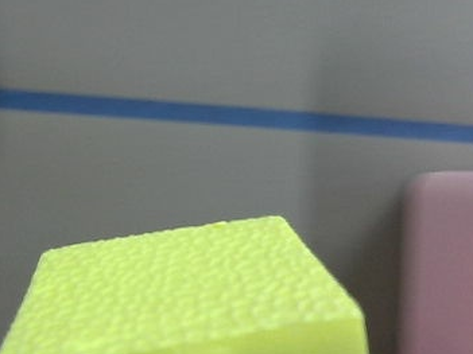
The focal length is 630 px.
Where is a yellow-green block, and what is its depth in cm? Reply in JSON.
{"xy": [216, 323], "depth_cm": 10.3}
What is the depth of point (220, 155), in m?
0.342
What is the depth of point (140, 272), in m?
0.125
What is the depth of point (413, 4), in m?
0.367
